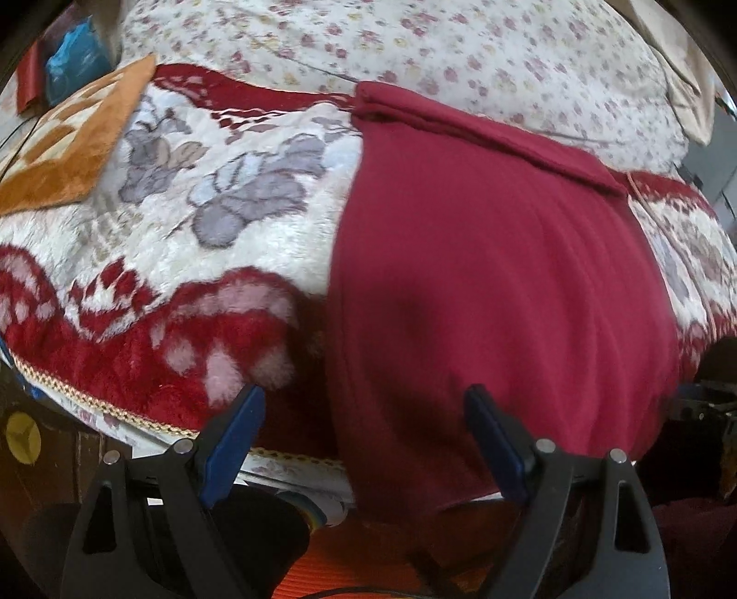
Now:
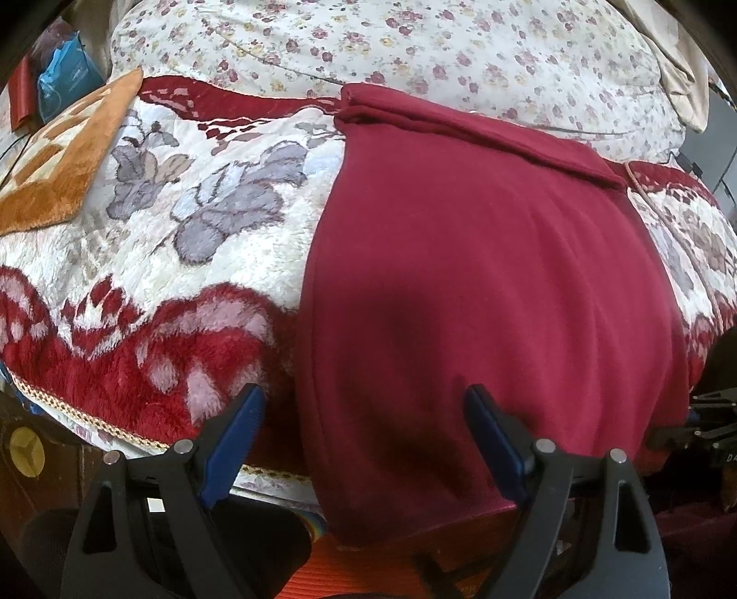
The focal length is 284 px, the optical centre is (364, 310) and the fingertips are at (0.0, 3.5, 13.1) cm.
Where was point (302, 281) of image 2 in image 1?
[328, 268]
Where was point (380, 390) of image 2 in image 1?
[402, 375]
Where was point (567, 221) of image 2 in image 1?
[571, 226]
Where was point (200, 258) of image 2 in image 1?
[220, 243]
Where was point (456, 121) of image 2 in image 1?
[467, 124]
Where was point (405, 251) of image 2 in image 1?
[422, 246]
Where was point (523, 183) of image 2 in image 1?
[530, 187]
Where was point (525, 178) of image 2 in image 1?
[532, 182]
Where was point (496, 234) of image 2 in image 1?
[504, 235]
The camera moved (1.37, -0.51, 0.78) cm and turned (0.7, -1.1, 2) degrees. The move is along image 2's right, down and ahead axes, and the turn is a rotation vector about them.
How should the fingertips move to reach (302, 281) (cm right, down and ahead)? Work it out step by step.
Same point in image 1: (328, 268)
Lens distortion: small
With the camera's turn undone = (328, 268) rotated by (-0.7, 1.1, -2) degrees = (332, 273)
Shift in x = 332 - 302 = 30 px
Pixels from centre = 332 - 364 = -32 px
Depth = (focal length × move right - pixels from centre × move ahead) / shift = (284 × 1.37 - (-32) × 0.78) / 30 = (389.08 - (-24.96)) / 30 = 414.04 / 30 = 13.8 cm
Right of the camera = (x - centre x) × depth / focal length = (302 - 364) × 13.8 / 284 = -3.0 cm
Down from the camera = (y - centre y) × depth / focal length = (281 - 310) × 13.8 / 284 = -1.4 cm
From the fingertips = (right, down, depth) - fingertips = (-3.0, -1.4, 13.8) - (0.0, 3.5, 13.1) = (-3.0, -4.9, 0.7) cm
Between the fingers? no
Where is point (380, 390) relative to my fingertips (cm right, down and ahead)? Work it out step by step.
Same point in image 1: (402, 375)
Lens distortion: small
With the camera's turn undone = (402, 375) rotated by (-0.7, 1.1, -2) degrees = (410, 377)
Shift in x = 410 - 380 = 30 px
Pixels from centre = 410 - 364 = 46 px
Depth = (focal length × move right - pixels from centre × move ahead) / shift = (284 × 1.37 - 46 × 0.78) / 30 = (389.08 - 35.88) / 30 = 353.2 / 30 = 11.8 cm
Right of the camera ≈ 0.7 cm
Down from the camera ≈ 3.5 cm
From the fingertips = (right, down, depth) - fingertips = (0.7, 3.5, 11.8) - (0.0, 3.5, 13.1) = (0.7, 0.0, -1.3) cm
Between the fingers? yes
